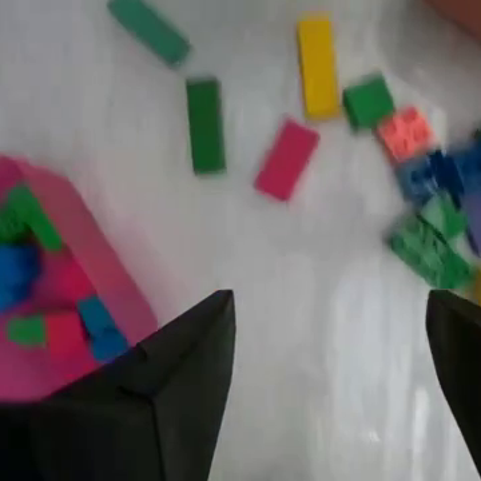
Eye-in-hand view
Query: Which way across the photo must the green brick at [203, 87] be dragged so that it reaches the yellow block at [314, 26]? Answer right or left. Format: JSON
Result: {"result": "right"}
Query: Pick the pink block at [287, 159] as your reference: is the green brick at [203, 87] to the left or to the right in the frame? Format: JSON
Result: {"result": "left"}
Query: Starting from the pink block at [287, 159], which way in the image do you go to reach the yellow block at [314, 26]: up or down? Format: JSON
Result: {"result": "up"}
